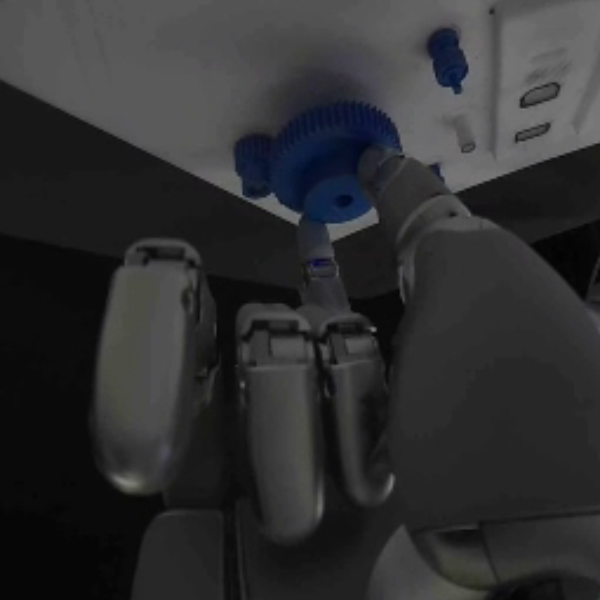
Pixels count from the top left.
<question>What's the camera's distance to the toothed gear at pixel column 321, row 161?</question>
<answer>0.134 m.</answer>
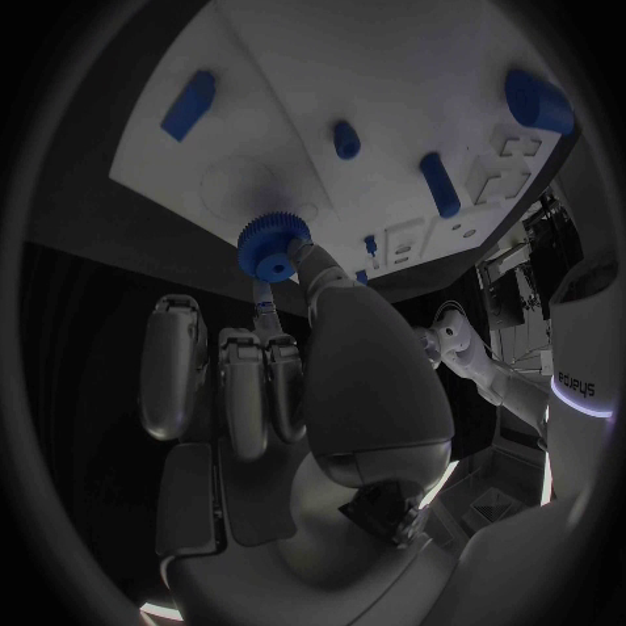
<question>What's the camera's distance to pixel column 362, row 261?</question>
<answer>0.277 m.</answer>
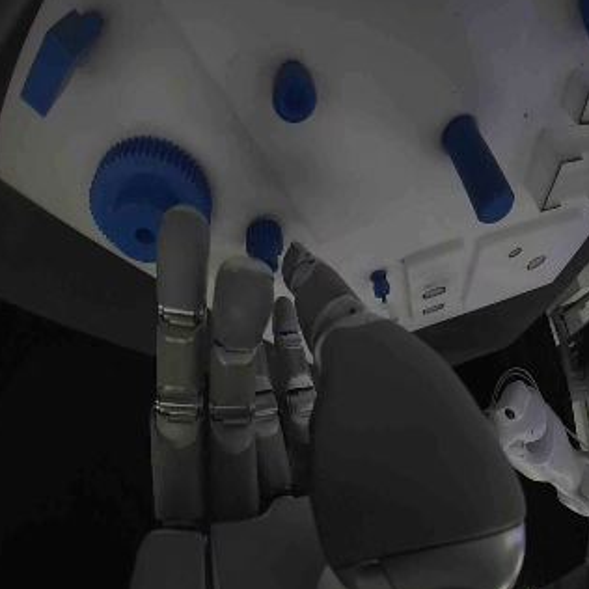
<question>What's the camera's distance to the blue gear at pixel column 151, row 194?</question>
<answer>0.098 m.</answer>
